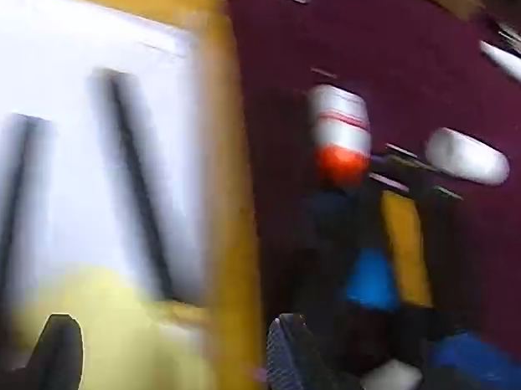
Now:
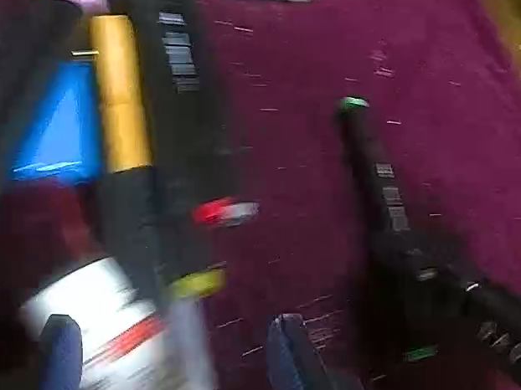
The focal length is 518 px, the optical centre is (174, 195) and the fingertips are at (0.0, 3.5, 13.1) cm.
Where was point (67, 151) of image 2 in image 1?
[380, 290]
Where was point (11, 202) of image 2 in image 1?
[338, 320]
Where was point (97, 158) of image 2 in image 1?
[396, 297]
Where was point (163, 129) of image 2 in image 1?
[438, 282]
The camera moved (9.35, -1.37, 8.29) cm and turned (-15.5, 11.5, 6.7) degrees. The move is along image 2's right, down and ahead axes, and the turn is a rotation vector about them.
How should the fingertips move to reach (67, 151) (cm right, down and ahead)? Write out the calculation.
In image 1: (380, 290)
Lens distortion: too large to triangulate
Estimated depth ≈ 18.2 cm
Right of the camera = (x - centre x) × depth / focal length = (67 - 174) × 18.2 / 518 = -3.8 cm
Down from the camera = (y - centre y) × depth / focal length = (151 - 195) × 18.2 / 518 = -1.5 cm
Offset = (right, down, depth) - fingertips = (-3.8, -1.5, 18.2) - (0.0, 3.5, 13.1) = (-3.8, -5.0, 5.1) cm
Would closing now pinch that exact spot? no
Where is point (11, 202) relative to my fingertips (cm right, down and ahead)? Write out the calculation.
In image 1: (338, 320)
Lens distortion: too large to triangulate
Estimated depth ≈ 18.0 cm
Right of the camera ≈ -5.9 cm
Down from the camera ≈ 0.3 cm
Offset = (right, down, depth) - fingertips = (-5.9, 0.3, 18.0) - (0.0, 3.5, 13.1) = (-5.9, -3.2, 4.9) cm
Would closing now pinch that exact spot? no
